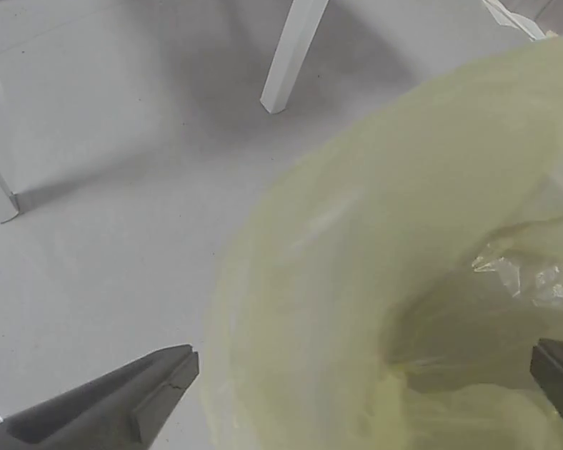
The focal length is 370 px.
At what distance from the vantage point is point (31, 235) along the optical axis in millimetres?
334

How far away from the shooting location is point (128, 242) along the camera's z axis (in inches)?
14.15

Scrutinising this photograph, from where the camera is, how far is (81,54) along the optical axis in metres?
0.44

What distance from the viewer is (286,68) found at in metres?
0.41

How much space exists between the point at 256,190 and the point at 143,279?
156 mm

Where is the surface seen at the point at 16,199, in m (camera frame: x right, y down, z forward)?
(-0.270, -0.018, 0.344)

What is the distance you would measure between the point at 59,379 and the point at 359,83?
546mm

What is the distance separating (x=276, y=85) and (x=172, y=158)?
15.3 centimetres

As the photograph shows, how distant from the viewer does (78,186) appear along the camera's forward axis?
368 mm

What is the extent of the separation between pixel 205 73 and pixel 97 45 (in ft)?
0.52

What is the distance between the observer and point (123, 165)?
0.39 metres

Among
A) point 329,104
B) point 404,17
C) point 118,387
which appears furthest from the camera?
point 404,17

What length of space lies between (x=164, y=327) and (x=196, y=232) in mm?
100

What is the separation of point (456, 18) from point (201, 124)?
2.559 ft

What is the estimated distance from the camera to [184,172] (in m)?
0.41

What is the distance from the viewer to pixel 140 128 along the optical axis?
1.366ft

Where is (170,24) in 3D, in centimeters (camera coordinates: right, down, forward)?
(-17.8, -29.3, 50.5)

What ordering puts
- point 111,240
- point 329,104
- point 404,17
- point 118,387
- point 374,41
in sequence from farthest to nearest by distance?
1. point 404,17
2. point 374,41
3. point 329,104
4. point 111,240
5. point 118,387

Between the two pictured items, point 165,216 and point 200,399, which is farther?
point 165,216

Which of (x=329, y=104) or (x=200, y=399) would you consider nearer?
(x=200, y=399)

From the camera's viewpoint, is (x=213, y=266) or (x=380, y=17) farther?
(x=380, y=17)

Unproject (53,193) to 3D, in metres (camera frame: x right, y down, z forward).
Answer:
(-0.235, -0.025, 0.357)

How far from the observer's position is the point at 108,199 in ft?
1.22
